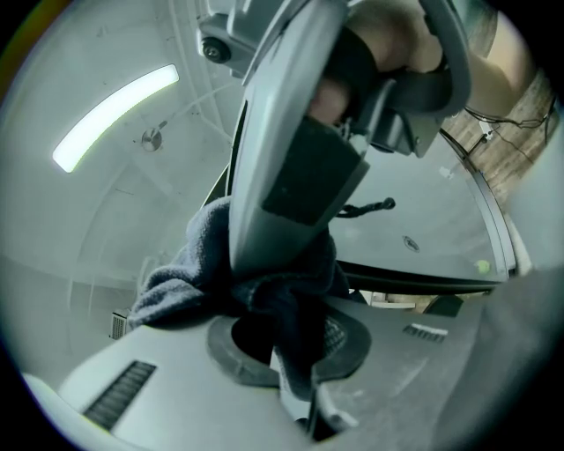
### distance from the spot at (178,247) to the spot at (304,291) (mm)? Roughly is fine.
about 1906 mm

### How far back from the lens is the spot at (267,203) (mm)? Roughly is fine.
about 69 mm

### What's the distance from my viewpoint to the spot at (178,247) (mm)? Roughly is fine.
about 1420 mm

